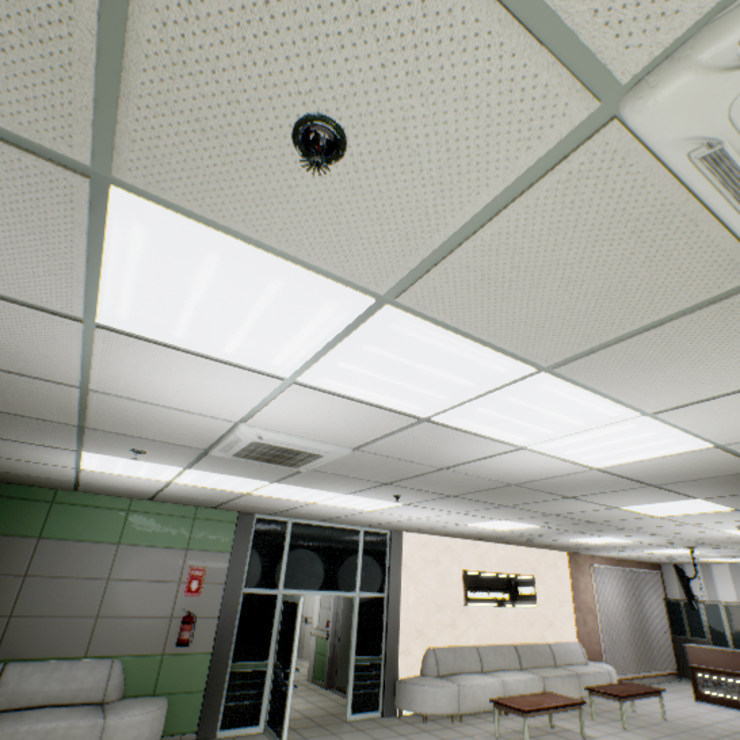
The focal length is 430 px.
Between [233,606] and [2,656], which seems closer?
[2,656]

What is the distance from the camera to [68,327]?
85.6 inches

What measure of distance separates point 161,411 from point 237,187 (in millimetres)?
2331

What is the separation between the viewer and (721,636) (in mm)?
11928

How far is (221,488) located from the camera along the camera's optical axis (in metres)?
5.89

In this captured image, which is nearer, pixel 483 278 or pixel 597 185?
pixel 597 185

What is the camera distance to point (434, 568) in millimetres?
9576

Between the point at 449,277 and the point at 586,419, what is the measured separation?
1776 millimetres

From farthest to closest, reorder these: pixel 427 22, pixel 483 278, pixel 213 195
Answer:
1. pixel 483 278
2. pixel 213 195
3. pixel 427 22

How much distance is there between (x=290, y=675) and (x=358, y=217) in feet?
24.4

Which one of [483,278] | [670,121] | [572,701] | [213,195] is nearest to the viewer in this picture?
[670,121]

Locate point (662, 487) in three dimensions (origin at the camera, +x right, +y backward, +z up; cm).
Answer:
(311, -442, -125)

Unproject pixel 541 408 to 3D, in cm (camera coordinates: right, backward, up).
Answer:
(109, -268, -25)

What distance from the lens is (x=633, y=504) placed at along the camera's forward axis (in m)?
5.29

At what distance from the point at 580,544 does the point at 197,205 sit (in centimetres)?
1116

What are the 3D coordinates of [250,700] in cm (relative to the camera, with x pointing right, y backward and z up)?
(-193, -702, -535)

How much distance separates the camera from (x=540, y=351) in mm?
2050

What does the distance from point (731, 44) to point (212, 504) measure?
309 inches

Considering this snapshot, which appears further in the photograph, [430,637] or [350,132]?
[430,637]

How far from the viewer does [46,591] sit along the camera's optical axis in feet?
20.5

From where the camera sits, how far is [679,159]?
3.50 feet

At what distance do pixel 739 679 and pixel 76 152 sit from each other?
14.5 metres

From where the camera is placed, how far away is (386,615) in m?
8.63
